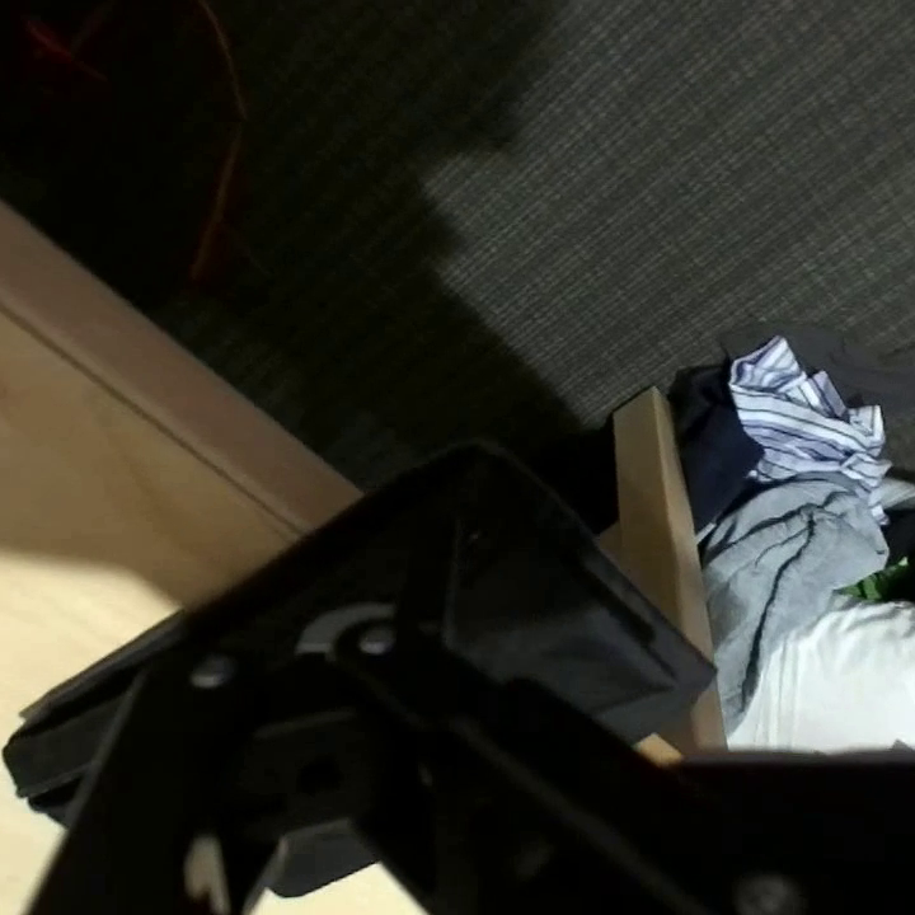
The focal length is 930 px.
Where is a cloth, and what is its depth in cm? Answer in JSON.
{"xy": [819, 436], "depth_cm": 101.7}
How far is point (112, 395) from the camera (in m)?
0.21
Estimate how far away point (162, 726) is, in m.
0.10
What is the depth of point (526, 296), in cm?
102.4
